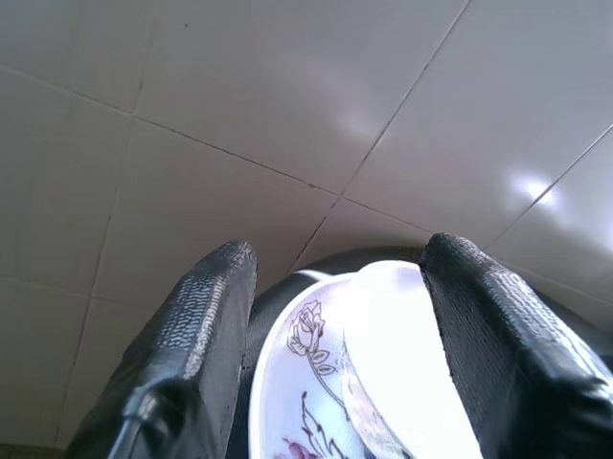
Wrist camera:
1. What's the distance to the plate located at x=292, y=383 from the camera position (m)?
Approximately 0.197 m.
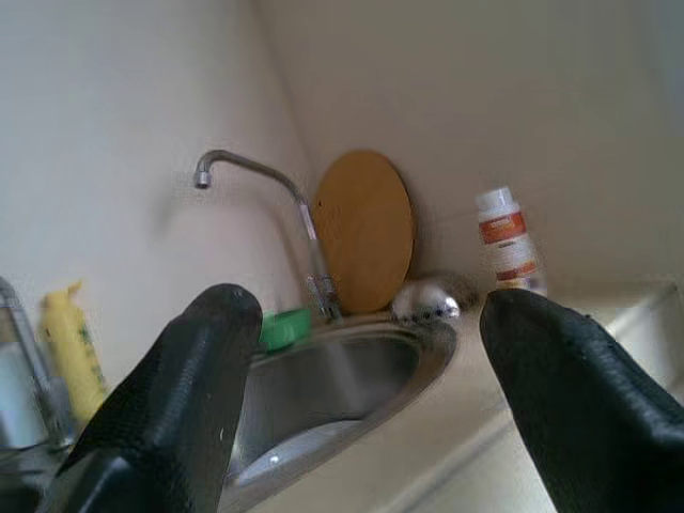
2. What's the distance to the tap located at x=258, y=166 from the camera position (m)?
Approximately 0.784 m.
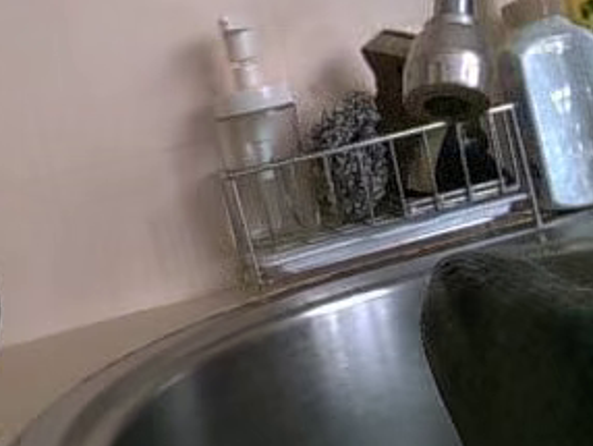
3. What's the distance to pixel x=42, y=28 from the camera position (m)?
Approximately 0.587 m.
